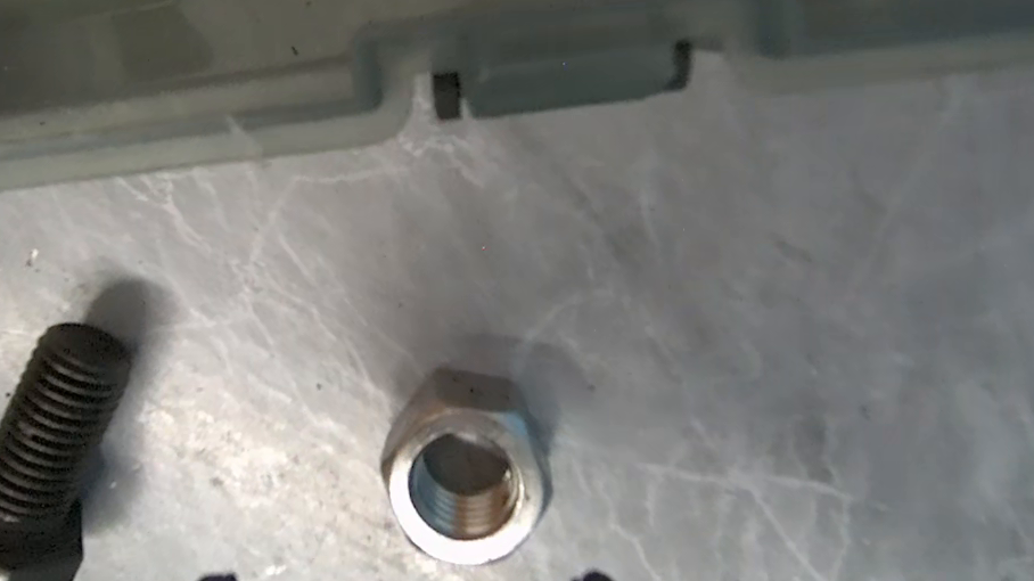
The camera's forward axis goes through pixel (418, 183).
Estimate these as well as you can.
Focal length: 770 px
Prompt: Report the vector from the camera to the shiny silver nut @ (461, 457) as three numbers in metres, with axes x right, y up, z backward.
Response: [0.010, -0.043, -0.126]

